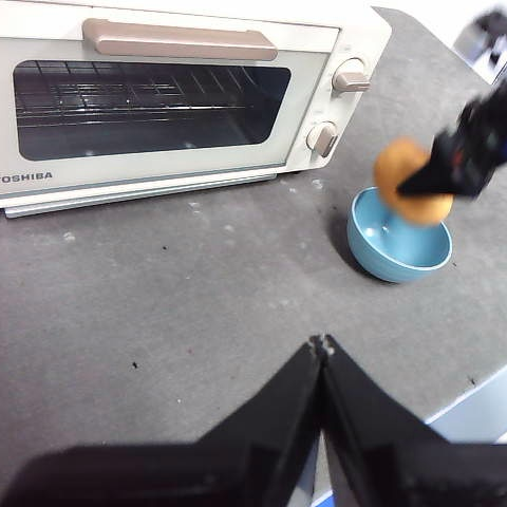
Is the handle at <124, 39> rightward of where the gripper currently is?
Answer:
no
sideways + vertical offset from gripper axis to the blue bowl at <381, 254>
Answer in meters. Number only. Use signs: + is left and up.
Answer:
[-0.06, -0.10]
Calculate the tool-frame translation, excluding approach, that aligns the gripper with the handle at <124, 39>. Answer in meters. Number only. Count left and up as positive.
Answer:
[0.12, 0.09]
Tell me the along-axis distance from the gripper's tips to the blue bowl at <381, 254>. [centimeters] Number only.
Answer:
34
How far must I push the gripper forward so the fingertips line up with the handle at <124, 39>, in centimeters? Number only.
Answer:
23
